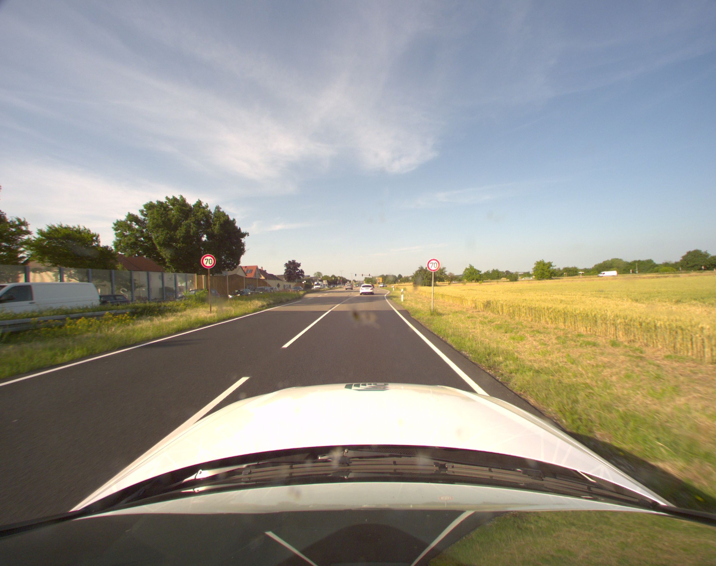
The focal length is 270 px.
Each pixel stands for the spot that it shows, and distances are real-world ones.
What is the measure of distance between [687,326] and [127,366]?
37.4 feet

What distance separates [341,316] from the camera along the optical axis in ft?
41.2

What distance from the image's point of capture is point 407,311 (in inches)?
561

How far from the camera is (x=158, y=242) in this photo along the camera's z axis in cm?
3314

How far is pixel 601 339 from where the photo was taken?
22.9 ft

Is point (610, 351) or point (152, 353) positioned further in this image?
point (152, 353)

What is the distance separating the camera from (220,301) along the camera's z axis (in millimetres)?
16964

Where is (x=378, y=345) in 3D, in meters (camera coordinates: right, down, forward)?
(0.38, 1.54, 6.59)

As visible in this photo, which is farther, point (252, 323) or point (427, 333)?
point (252, 323)

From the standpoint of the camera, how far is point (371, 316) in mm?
12333

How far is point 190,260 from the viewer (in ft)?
122

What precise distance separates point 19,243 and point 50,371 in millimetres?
27823

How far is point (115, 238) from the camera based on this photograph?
35.9 meters

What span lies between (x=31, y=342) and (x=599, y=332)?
48.7 ft

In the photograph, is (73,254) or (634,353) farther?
(73,254)

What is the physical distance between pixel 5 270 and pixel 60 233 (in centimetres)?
705

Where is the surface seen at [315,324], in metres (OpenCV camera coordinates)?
(-1.83, 1.60, 10.20)

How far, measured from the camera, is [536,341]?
6.43 meters

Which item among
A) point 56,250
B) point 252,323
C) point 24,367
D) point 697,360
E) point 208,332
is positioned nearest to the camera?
point 24,367

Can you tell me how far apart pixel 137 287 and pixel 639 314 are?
4018 centimetres

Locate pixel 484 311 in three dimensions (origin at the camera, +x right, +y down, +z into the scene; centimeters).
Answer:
(665, 160, 1464)

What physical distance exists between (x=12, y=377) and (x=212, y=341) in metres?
3.27

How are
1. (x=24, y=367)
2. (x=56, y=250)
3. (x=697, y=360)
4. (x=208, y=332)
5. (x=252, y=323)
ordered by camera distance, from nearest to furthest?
(x=24, y=367)
(x=697, y=360)
(x=208, y=332)
(x=252, y=323)
(x=56, y=250)
